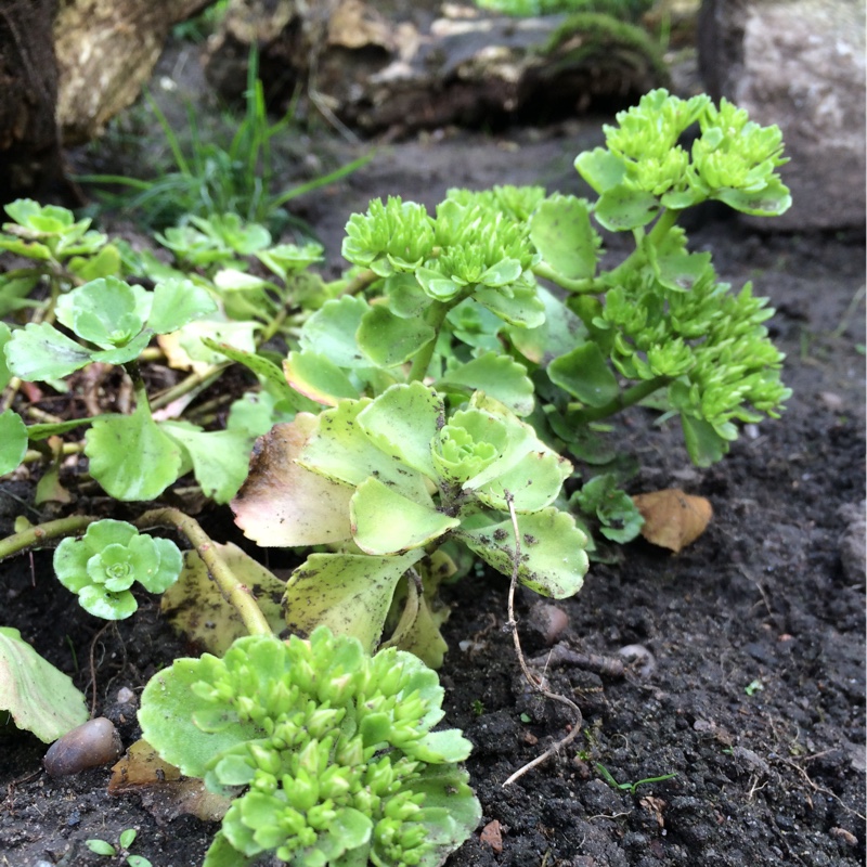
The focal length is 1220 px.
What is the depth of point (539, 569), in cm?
30.4
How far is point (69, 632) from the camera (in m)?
0.34
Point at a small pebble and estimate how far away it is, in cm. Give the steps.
Position in the image: (83, 748)
Endpoints: (46, 766), (116, 733)
Apparent span = sqrt((116 - 46)^2 + (766 - 733)^2) = 77 px
Actual span ≈ 1.9 cm
Distance from the camera = focal length * actual span / apparent span = 1220 * 1.9 / 77 = 30.1 cm
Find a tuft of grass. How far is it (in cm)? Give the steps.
Position in the image: (217, 171)
Endpoints: (100, 197), (371, 152)
Apparent span = sqrt((371 - 100)^2 + (197 - 152)^2) = 275 px
Actual span ≈ 13.9 cm
Distance from the camera = focal length * actual span / apparent span = 1220 * 13.9 / 275 = 61.7 cm
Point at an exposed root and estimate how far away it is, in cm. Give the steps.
Position in the image: (527, 669)
Endpoints: (507, 491), (548, 758)
Apparent span = sqrt((548 - 507)^2 + (758 - 491)^2) = 270 px
Actual span ≈ 6.5 cm
Distance from the camera = focal length * actual span / apparent span = 1220 * 6.5 / 270 = 29.4 cm
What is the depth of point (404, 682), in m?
0.27
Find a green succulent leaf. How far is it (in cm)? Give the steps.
Position in the image: (345, 594)
Endpoints: (284, 609), (423, 555)
Apparent span = sqrt((423 - 284)^2 + (609 - 555)^2) = 149 px
Actual span ≈ 3.8 cm
Distance from the camera = focal length * actual span / apparent span = 1220 * 3.8 / 149 = 31.1 cm
